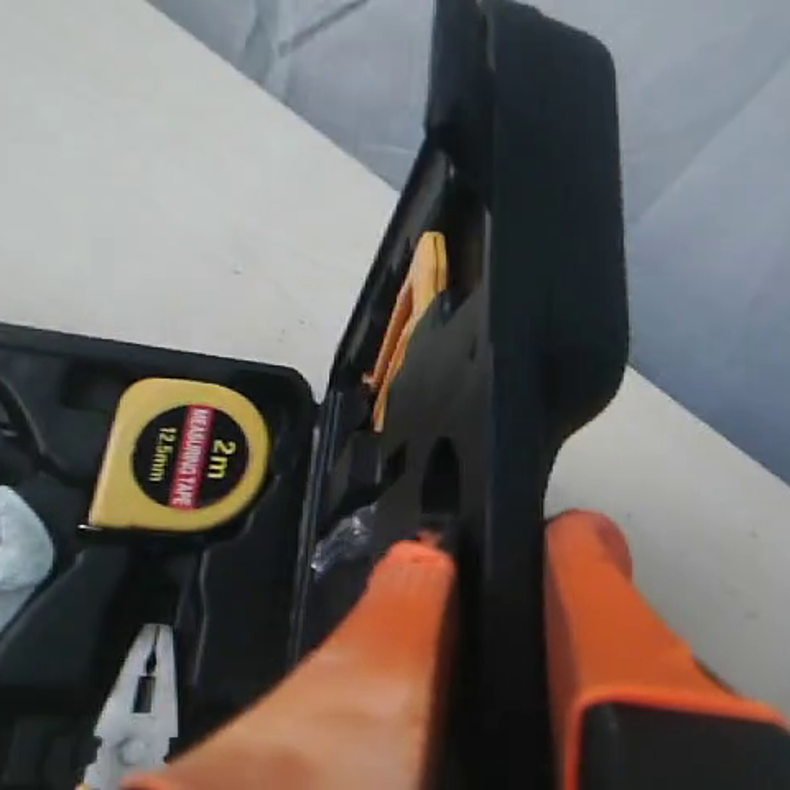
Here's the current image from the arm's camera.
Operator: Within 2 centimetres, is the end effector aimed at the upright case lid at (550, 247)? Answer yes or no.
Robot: No
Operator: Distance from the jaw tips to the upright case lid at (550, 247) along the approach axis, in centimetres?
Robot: Around 1.4 centimetres to go.
